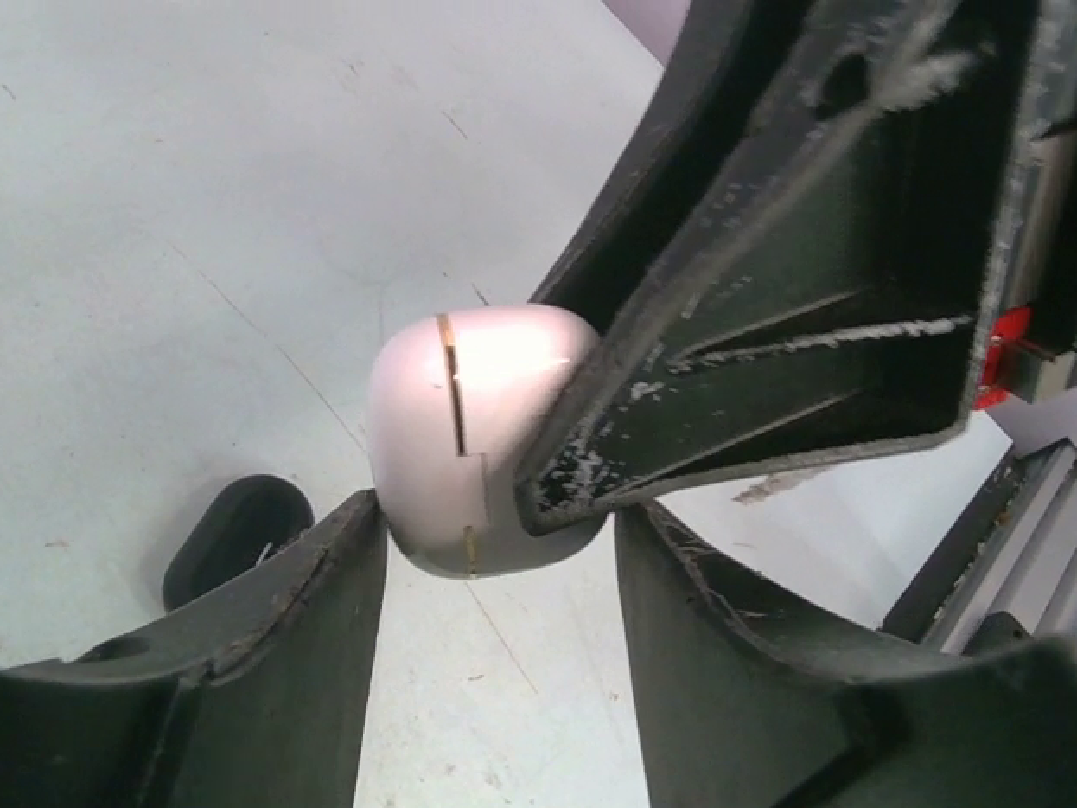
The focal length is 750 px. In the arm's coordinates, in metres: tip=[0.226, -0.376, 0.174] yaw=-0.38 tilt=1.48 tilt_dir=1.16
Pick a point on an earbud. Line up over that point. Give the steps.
Earbud: at (472, 371)
Going straight down, the gripper lands at: (494, 505)
Gap right in the picture ≈ -0.018 m
Gap up in the picture ≈ 0.004 m
Picture right, in the arm's axes = (cos(yaw), sin(yaw)) = (cos(-0.38), sin(-0.38)) = (0.929, -0.371)
Picture up, in the arm's axes = (-sin(yaw), cos(yaw)) = (0.371, 0.929)
Move = gap right · picture right + gap up · picture up = -0.018 · (0.929, -0.371) + 0.004 · (0.371, 0.929) = (-0.015, 0.010) m
New position = tip + move = (0.226, -0.376) + (-0.015, 0.010) = (0.211, -0.366) m
Length of the move = √((-0.015)² + 0.010²) = 0.018 m
Already lined up (within 0.02 m)? 0.018 < 0.02, so yes
